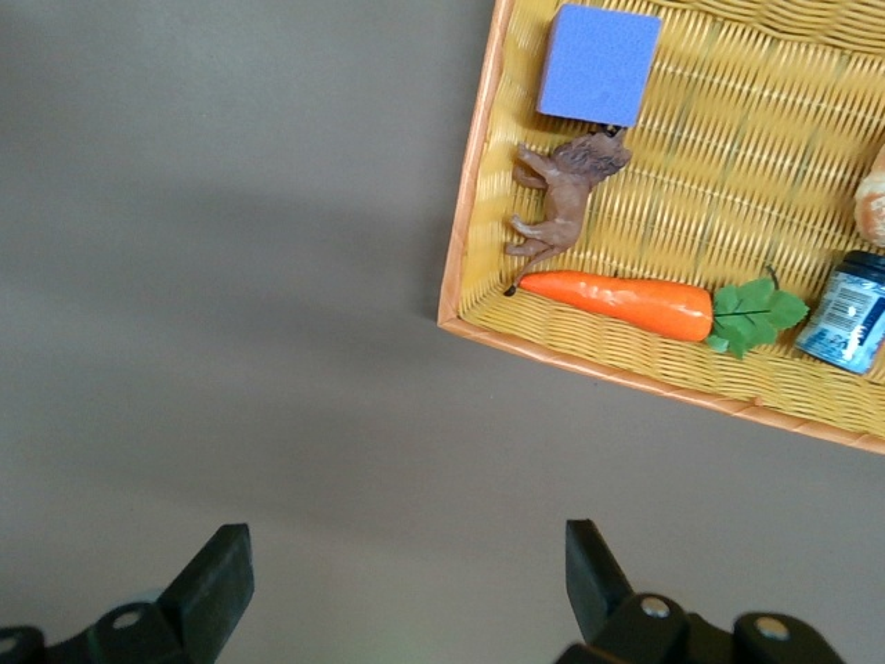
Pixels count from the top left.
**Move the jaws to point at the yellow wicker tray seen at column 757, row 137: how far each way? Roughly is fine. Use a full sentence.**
Lining up the fingers on the yellow wicker tray means moving them 9 inches to the right and 7 inches up.

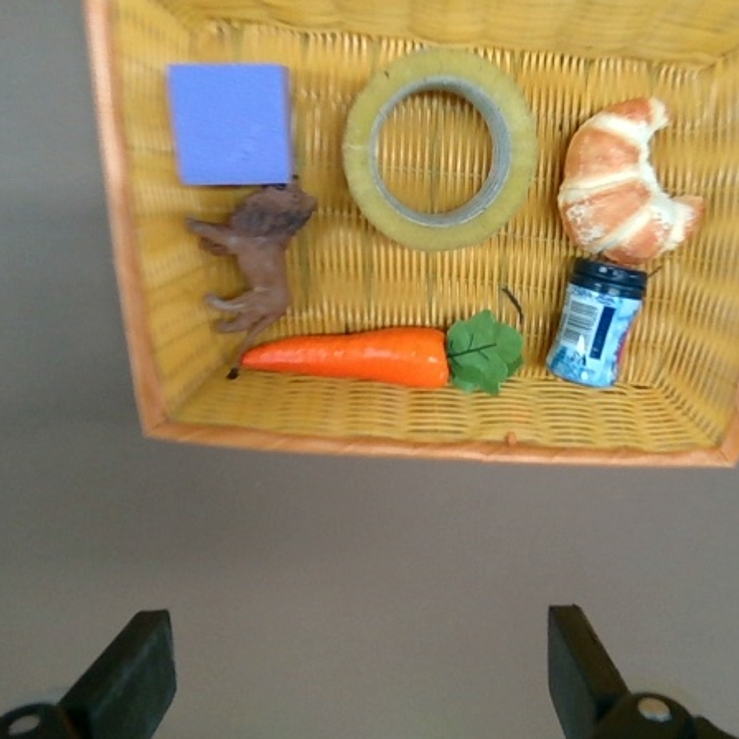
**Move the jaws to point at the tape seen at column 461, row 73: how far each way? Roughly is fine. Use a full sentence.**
Lining up the fingers on the tape means moving them 2 inches to the right and 8 inches up.

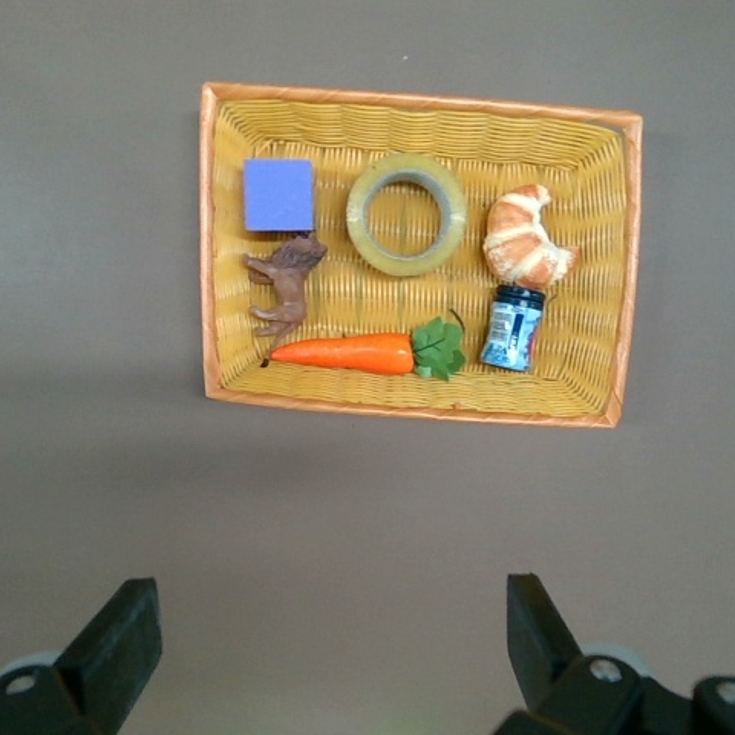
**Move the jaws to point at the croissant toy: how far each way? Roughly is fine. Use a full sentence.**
Lining up the fingers on the croissant toy means moving them 6 inches to the right and 5 inches up.

